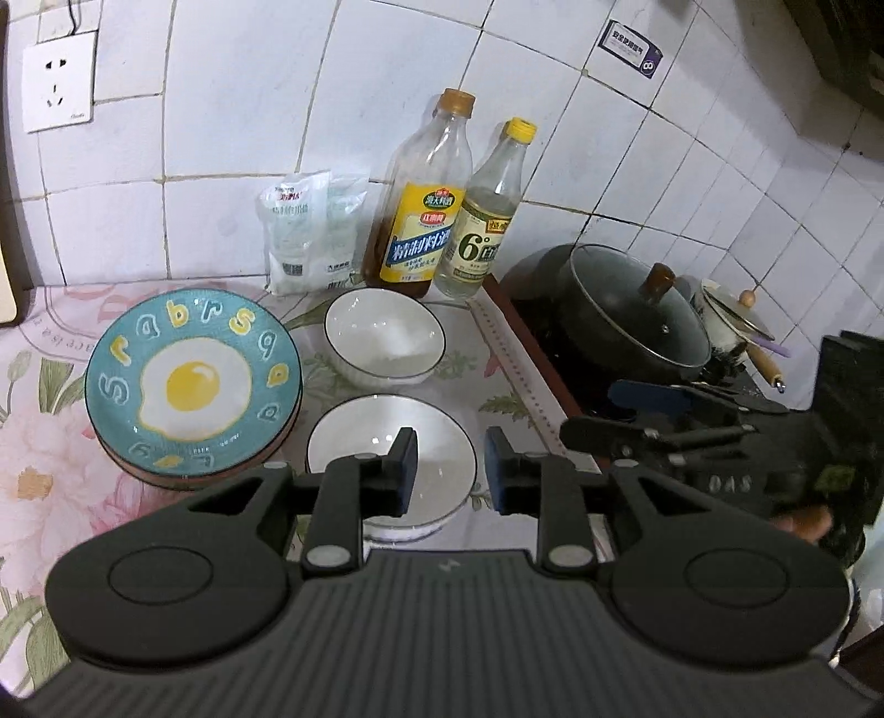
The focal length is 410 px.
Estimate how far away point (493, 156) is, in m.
0.455
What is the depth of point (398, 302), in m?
0.437
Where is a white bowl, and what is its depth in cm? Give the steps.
Pixel: (385, 340)
Endpoints: (330, 346), (440, 326)
Span in the image = √((440 − 330)² + (346 − 326)²) = 112 px
Real span ≈ 11.3 cm
Distance from the camera = focal length × real span / span in the image = 410 × 11.3 / 112 = 41.4 cm
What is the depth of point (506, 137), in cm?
43.7
